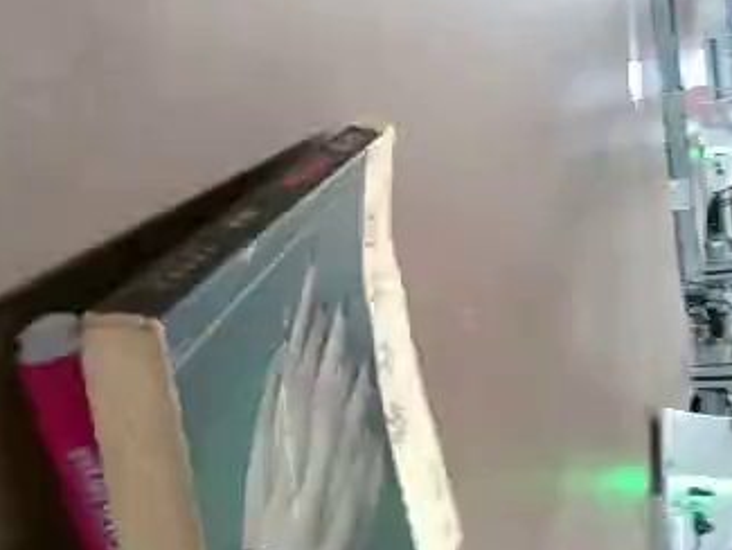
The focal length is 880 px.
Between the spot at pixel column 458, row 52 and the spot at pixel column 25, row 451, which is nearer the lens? In the comparison between the spot at pixel column 25, row 451 and the spot at pixel column 458, row 52, the closer to the camera is the spot at pixel column 25, row 451.
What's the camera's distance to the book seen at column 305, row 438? The range from the camera to the book seen at column 305, row 438 is 20.2 cm.
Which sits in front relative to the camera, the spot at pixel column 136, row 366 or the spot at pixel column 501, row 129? The spot at pixel column 136, row 366 and the spot at pixel column 501, row 129 differ in depth, and the closer of them is the spot at pixel column 136, row 366.
